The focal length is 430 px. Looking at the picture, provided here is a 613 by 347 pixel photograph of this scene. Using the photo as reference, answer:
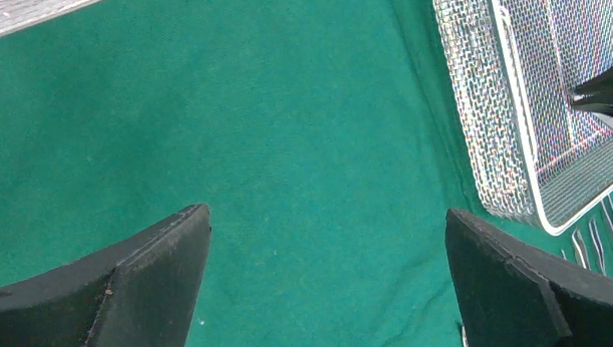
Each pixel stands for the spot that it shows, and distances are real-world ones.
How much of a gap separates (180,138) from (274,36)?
93 millimetres

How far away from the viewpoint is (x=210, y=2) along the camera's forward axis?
0.270 m

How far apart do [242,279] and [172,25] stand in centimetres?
16.5

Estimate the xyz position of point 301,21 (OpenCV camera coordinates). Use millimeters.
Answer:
(-3, -106, 300)

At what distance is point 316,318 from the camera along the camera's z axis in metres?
0.318

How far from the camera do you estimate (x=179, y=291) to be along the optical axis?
0.123 m

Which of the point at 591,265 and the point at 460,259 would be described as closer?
the point at 460,259

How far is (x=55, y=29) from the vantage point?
0.233 m

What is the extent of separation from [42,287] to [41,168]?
179 millimetres

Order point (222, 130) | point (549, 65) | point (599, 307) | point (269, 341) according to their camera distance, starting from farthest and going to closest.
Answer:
point (549, 65), point (269, 341), point (222, 130), point (599, 307)

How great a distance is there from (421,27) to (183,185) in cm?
22.9

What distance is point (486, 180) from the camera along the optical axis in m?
0.359

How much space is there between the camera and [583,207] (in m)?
0.360

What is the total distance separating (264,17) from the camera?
0.943 ft

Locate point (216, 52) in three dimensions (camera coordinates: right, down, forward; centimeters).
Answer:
(-5.6, -7.6, 27.3)

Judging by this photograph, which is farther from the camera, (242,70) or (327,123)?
(327,123)

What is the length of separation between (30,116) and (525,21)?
0.423 meters

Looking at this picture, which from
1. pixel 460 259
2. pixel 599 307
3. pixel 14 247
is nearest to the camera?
pixel 599 307

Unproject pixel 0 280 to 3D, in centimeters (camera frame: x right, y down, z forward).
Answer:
(-15.4, 5.4, 22.7)

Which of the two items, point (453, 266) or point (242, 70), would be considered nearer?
point (453, 266)

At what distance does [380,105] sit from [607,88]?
0.826ft

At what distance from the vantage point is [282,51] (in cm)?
29.5

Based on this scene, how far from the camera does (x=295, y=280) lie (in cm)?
30.8
